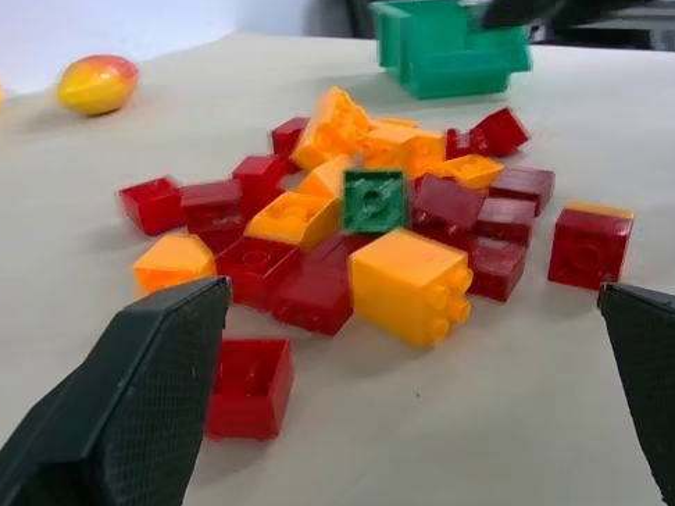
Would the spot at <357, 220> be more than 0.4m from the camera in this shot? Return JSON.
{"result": false}

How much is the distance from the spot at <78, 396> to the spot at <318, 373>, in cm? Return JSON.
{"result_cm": 16}

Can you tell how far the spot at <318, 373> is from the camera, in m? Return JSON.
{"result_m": 0.22}

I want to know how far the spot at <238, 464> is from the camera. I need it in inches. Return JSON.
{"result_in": 7}

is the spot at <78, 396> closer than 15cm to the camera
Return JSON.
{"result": true}

